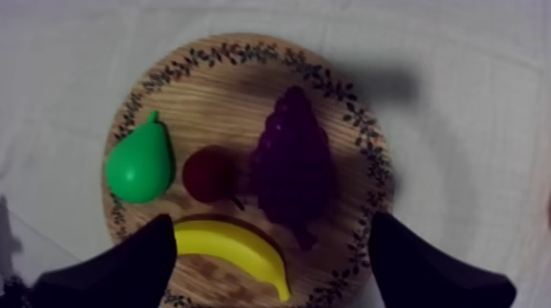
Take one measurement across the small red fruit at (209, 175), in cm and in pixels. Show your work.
Physical span ~ 4.8 cm
Endpoints: (206, 147), (213, 201)
Span in the image = sqrt((213 - 206)**2 + (201 - 147)**2) = 54 px
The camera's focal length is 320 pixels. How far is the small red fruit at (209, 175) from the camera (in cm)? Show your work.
Distance = focal length * physical span / span in the image = 320 * 4.8 / 54 = 28.4 cm
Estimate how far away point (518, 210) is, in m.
0.250
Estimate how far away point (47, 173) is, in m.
0.360
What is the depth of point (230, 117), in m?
0.300
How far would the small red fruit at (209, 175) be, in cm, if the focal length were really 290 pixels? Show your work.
Distance = focal length * physical span / span in the image = 290 * 4.8 / 54 = 25.8 cm
